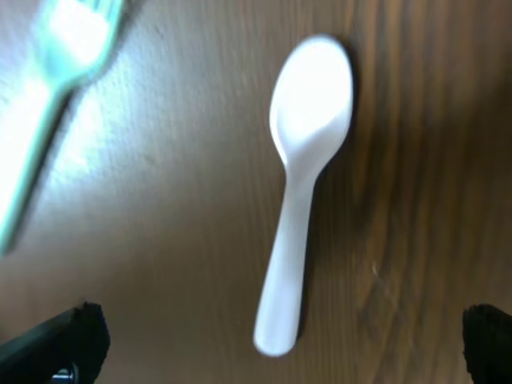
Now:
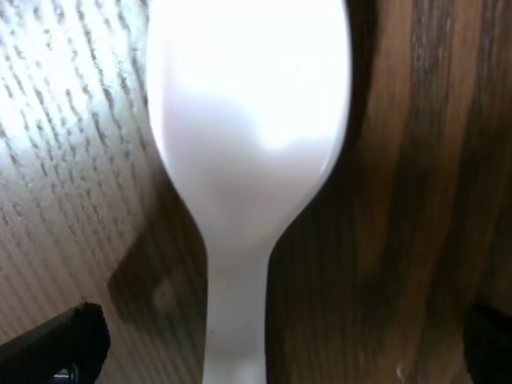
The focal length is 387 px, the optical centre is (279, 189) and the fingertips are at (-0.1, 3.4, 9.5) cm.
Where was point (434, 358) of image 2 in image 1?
[392, 257]
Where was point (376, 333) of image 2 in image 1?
[362, 241]
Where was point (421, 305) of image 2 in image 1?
[384, 221]
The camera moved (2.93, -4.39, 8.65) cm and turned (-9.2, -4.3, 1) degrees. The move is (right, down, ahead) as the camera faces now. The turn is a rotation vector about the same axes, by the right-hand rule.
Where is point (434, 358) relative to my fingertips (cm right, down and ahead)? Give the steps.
Same point in image 1: (392, 257)
Lens distortion: small
Without the rotation = (392, 257) rotated by (9.2, 4.3, -1) degrees = (423, 193)
Parallax in y = 193 − 358 = -165 px
Pixels from centre = 193 − 189 = 4 px
Depth = (focal length × move down − pixels from centre × move ahead) / parallax = (387 × (-4.39) − 4 × 8.65) / (-165) = (-1698.93 − 34.6) / (-165) = -1733.53 / (-165) = 10.5 cm
Right of the camera = (x − centre x) × depth / focal length = (434 − 279) × 10.5 / 387 = 4.2 cm
Down from the camera = (y − centre y) × depth / focal length = (358 − 189) × 10.5 / 387 = 4.6 cm
From the fingertips = (right, down, depth) − fingertips = (4.2, 4.6, 10.5) − (-0.1, 3.4, 9.5) = (4.3, 1.2, 1.0) cm
Between the fingers? maybe
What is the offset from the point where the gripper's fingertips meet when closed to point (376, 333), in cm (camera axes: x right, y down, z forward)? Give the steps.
Same point in image 1: (362, 241)
Lens distortion: small
Without the rotation = (362, 241) rotated by (9.2, 4.3, -1) degrees = (393, 177)
Parallax in y = 177 − 333 = -156 px
Pixels from centre = 177 − 189 = -12 px
Depth = (focal length × move down − pixels from centre × move ahead) / parallax = (387 × (-4.39) − (-12) × 8.65) / (-156) = (-1698.93 − (-103.8)) / (-156) = -1595.13 / (-156) = 10.2 cm
Right of the camera = (x − centre x) × depth / focal length = (376 − 279) × 10.2 / 387 = 2.6 cm
Down from the camera = (y − centre y) × depth / focal length = (333 − 189) × 10.2 / 387 = 3.8 cm
From the fingertips = (right, down, depth) − fingertips = (2.6, 3.8, 10.2) − (-0.1, 3.4, 9.5) = (2.7, 0.4, 0.7) cm
Between the fingers? maybe
